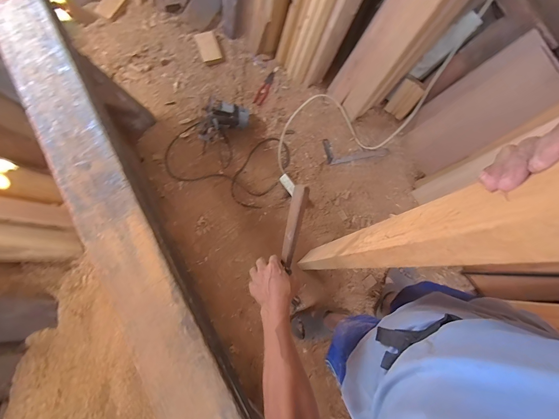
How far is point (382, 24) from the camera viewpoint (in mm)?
1085

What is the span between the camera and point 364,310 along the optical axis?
49.48 inches

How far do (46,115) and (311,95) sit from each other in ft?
3.44

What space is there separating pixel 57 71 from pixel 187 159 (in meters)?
0.61

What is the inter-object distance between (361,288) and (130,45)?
1.65 m

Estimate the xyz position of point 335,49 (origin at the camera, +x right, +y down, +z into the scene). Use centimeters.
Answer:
(23.6, -68.0, 122.6)

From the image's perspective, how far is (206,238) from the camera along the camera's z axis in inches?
52.16

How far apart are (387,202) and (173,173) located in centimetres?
102.4

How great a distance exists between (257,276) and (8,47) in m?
1.06

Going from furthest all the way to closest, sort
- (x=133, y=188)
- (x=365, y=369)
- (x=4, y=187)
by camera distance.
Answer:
1. (x=4, y=187)
2. (x=133, y=188)
3. (x=365, y=369)

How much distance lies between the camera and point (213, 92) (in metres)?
1.48

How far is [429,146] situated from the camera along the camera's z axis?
131.5 centimetres

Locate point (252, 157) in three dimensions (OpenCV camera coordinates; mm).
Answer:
(-133, -256, 1415)

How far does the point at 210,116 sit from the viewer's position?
1245 millimetres

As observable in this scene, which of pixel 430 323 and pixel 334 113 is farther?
pixel 334 113

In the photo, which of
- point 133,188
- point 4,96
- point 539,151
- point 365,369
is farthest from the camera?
point 4,96

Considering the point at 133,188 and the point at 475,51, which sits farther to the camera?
the point at 475,51

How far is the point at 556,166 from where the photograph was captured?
21.9 centimetres

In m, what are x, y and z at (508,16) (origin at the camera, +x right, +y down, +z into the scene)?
(0.798, -0.674, 1.008)

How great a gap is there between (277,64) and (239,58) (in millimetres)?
196

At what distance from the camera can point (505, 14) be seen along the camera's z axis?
1.02 meters

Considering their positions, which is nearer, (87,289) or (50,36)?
(50,36)

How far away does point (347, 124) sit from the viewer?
135.9 centimetres
